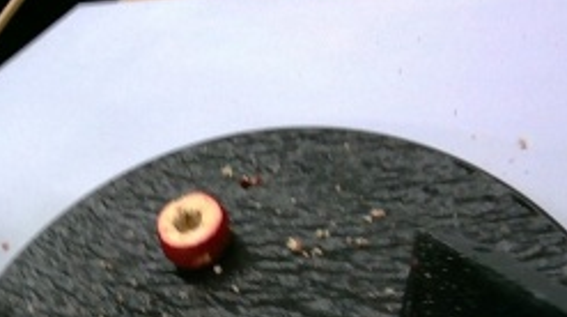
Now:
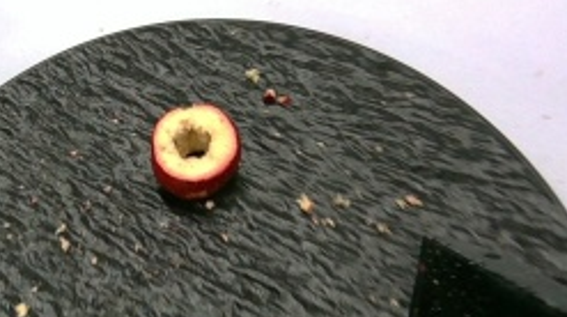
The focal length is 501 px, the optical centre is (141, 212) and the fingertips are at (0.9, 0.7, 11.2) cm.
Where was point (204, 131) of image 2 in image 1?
[195, 211]
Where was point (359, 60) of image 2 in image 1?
[303, 135]
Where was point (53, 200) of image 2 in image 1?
[92, 301]
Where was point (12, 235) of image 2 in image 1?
out of view
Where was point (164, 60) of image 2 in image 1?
[160, 183]
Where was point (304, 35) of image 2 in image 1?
[257, 134]
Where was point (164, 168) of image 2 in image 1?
[169, 243]
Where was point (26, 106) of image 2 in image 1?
[61, 242]
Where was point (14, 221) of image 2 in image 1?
out of view
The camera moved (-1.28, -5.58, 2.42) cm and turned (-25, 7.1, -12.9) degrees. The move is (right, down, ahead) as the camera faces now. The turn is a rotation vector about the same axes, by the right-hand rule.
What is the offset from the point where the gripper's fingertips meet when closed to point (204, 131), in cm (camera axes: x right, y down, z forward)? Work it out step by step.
Same point in image 1: (195, 211)
Lens distortion: small
Without the rotation = (195, 211) rotated by (25, -7.1, 12.9) degrees = (160, -14)
Disparity in y = -14 - 131 = -145 px
Pixels from centre = -14 - 212 = -226 px
Depth = (focal length * move down - pixels from centre * move ahead) / disparity = (501 * (-5.58) - (-226) * 2.42) / (-145) = (-2795.58 - (-546.92)) / (-145) = -2248.66 / (-145) = 15.5 cm
Right of the camera = (x - centre x) * depth / focal length = (204 - 141) * 15.5 / 501 = 1.9 cm
Down from the camera = (y - centre y) * depth / focal length = (131 - 212) * 15.5 / 501 = -2.5 cm
From the fingertips = (right, down, depth) - fingertips = (1.9, -2.5, 15.5) - (0.9, 0.7, 11.2) = (1.0, -3.2, 4.3) cm
Would closing now pinch that exact spot? no
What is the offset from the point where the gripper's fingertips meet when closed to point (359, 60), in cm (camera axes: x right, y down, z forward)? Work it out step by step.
Same point in image 1: (303, 135)
Lens distortion: small
Without the rotation = (303, 135) rotated by (25, -7.1, 12.9) degrees = (298, -72)
Disparity in y = -72 - 60 = -132 px
Pixels from centre = -72 - 212 = -284 px
Depth = (focal length * move down - pixels from centre * move ahead) / disparity = (501 * (-5.58) - (-284) * 2.42) / (-132) = (-2795.58 - (-687.28)) / (-132) = -2108.3 / (-132) = 16.0 cm
Right of the camera = (x - centre x) * depth / focal length = (359 - 141) * 16.0 / 501 = 7.0 cm
Down from the camera = (y - centre y) * depth / focal length = (60 - 212) * 16.0 / 501 = -4.9 cm
From the fingertips = (right, down, depth) - fingertips = (7.0, -4.9, 16.0) - (0.9, 0.7, 11.2) = (6.1, -5.6, 4.8) cm
Would closing now pinch that exact spot? no
